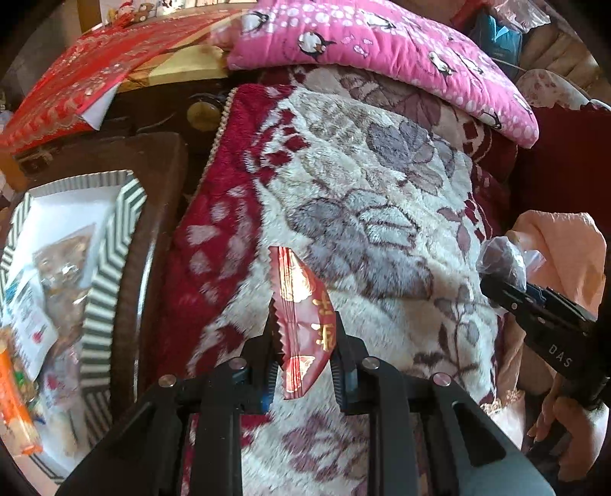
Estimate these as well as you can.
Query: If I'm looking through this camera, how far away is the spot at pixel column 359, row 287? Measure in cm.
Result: 18.7 centimetres
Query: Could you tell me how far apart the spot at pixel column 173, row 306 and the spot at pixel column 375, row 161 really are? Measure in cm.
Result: 26.2 centimetres
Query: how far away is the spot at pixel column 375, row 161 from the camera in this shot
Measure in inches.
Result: 10.0 inches
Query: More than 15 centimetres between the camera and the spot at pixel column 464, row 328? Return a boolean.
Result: True
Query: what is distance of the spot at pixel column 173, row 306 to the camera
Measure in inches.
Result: 6.8 inches
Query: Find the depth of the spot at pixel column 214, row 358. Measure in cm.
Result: 15.7 centimetres
